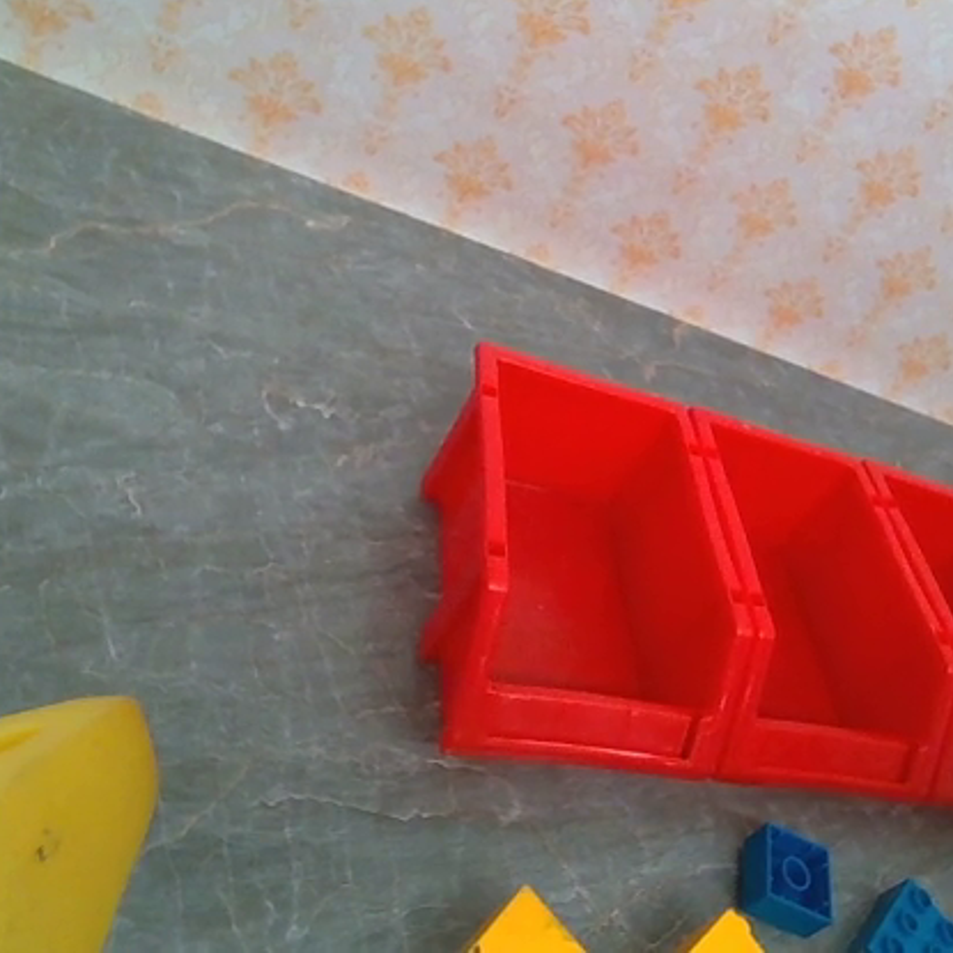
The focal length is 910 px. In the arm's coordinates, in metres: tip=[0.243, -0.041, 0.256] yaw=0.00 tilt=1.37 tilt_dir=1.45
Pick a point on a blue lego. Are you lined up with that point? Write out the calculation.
Blue lego: pixel (786, 894)
Spot straight below the gripper: below the picture
Gap right in the picture ≈ 0.214 m
Gap up in the picture ≈ 0.110 m
Picture right, in the arm's axes = (cos(yaw), sin(yaw)) = (cos(0.00), sin(0.00)) = (1.000, 0.000)
Picture up, in the arm's axes = (-sin(yaw), cos(yaw)) = (0.000, 1.000)
Move = gap right × picture right + gap up × picture up = 0.214 × (1.000, 0.000) + 0.110 × (0.000, 1.000) = (0.214, 0.110) m
Target = tip + move = (0.243, -0.041) + (0.214, 0.110) = (0.457, 0.069) m
Distance to move = √(0.214² + 0.110²) = 0.241 m
Lined up (within 0.02 m)? 0.241 ≥ 0.02, so no
